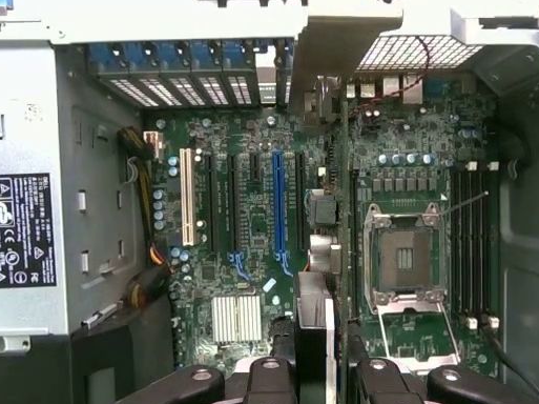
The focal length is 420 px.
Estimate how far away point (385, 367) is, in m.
0.109
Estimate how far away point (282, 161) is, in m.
0.377
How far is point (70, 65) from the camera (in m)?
0.246
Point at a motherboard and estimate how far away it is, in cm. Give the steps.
Pixel: (249, 181)
Opposite edges: (156, 230), (497, 225)
Size in pixels = √((497 − 156)² + (230 − 225)²) = 341 px
True size ≈ 31.7 cm
Distance from the camera = focal length × true size / size in pixels = 420 × 31.7 / 341 = 39.0 cm
